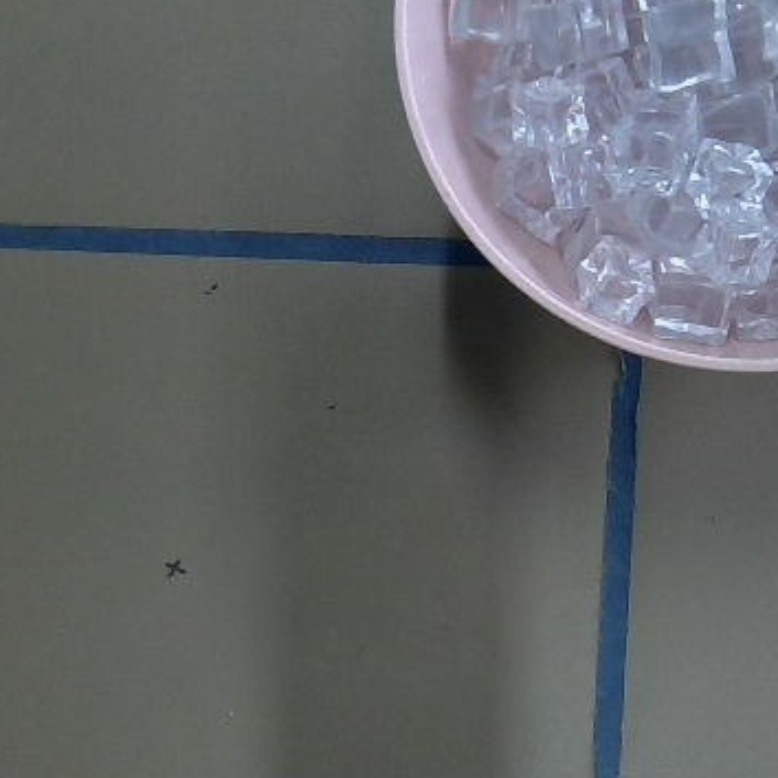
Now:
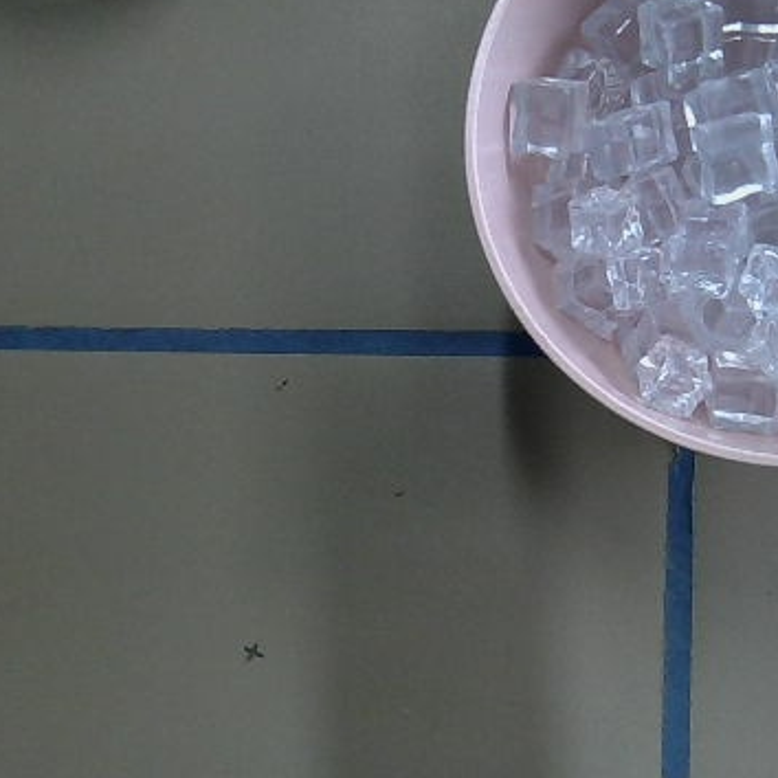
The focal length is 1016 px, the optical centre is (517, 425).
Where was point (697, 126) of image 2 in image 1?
[648, 10]
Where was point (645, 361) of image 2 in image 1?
[586, 264]
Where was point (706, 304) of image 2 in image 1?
[652, 205]
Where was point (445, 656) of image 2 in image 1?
[374, 576]
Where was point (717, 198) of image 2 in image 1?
[665, 87]
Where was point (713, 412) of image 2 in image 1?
[655, 320]
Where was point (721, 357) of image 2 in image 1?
[667, 262]
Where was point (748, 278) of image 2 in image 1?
[696, 175]
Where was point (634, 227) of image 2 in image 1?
[579, 120]
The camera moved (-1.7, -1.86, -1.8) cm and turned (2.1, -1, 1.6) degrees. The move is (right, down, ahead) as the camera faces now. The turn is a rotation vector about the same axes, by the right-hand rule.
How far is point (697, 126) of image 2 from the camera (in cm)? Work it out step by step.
In image 1: (648, 10)
Lens distortion: small
Corrected for the turn = (648, 10) rotated by (-2.1, 1, -1.6) degrees = (653, 48)
Parallax in y = 48 - 126 = -78 px
Pixels from centre = 48 - 425 = -377 px
Depth = (focal length × move down - pixels from centre × move ahead) / parallax = (1016 × (-1.86) - (-377) × (-1.8)) / (-78) = (-1889.76 - 678.6) / (-78) = -2568.36 / (-78) = 32.9 cm
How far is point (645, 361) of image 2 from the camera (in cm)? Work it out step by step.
In image 1: (586, 264)
Lens distortion: small
Corrected for the turn = (586, 264) rotated by (-2.1, 1, -1.6) degrees = (599, 300)
Parallax in y = 300 - 361 = -61 px
Pixels from centre = 300 - 425 = -125 px
Depth = (focal length × move down - pixels from centre × move ahead) / parallax = (1016 × (-1.86) - (-125) × (-1.8)) / (-61) = (-1889.76 - 225) / (-61) = -2114.76 / (-61) = 34.7 cm
